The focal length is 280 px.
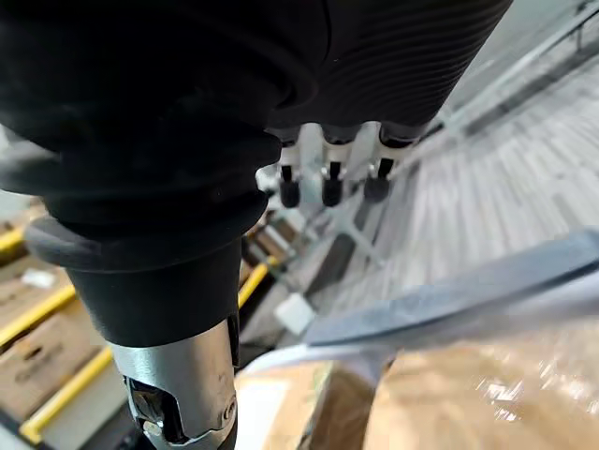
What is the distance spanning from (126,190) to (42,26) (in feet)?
0.083

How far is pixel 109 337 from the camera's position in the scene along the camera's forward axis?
0.071 metres

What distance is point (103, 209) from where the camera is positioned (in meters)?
0.055

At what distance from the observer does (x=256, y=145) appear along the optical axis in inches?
2.45

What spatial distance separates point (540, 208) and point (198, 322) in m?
1.062

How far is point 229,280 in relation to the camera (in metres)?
0.078

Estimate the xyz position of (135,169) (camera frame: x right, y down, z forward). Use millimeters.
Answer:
(-28, -12, 50)

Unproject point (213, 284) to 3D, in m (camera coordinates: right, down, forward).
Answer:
(-0.021, 0.013, 0.074)

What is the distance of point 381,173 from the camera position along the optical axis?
0.136 metres

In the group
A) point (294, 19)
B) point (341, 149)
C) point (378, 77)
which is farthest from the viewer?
point (341, 149)

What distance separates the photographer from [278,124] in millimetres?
89

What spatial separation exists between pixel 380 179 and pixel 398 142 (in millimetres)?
30

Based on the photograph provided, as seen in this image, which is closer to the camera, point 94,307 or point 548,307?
point 94,307

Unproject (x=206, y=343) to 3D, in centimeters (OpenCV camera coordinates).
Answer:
(-2.4, 3.0, 8.0)

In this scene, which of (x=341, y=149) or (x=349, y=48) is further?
(x=341, y=149)

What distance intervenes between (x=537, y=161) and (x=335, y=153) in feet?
3.922

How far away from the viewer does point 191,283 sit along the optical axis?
69 millimetres

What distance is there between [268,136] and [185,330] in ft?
0.175

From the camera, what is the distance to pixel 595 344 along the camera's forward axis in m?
0.143

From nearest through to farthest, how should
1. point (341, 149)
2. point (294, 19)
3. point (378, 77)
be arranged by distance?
point (294, 19), point (378, 77), point (341, 149)

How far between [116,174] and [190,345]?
4.9cm

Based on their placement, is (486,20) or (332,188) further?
(332,188)

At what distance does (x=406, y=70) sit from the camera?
0.227ft
